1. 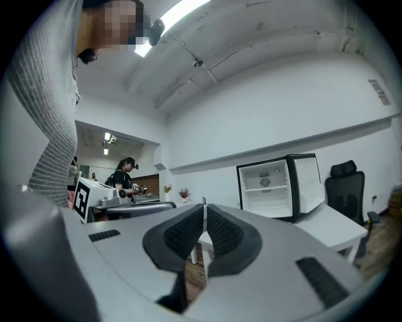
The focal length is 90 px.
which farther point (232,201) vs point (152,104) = Point (152,104).
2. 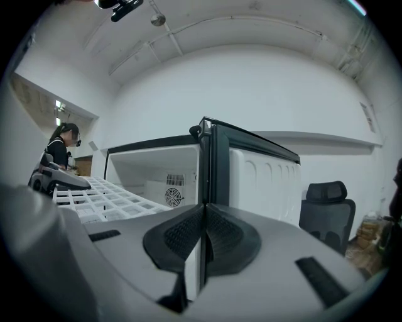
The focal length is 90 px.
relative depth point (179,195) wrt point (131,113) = -0.74 metres.
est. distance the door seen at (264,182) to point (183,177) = 0.31 metres.
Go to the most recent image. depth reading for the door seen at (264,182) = 0.18 metres.
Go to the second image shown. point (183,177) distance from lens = 0.40 metres.
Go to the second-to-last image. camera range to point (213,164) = 1.68 metres.
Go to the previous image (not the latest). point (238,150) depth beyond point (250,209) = 0.53 metres.
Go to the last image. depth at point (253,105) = 0.71 metres.
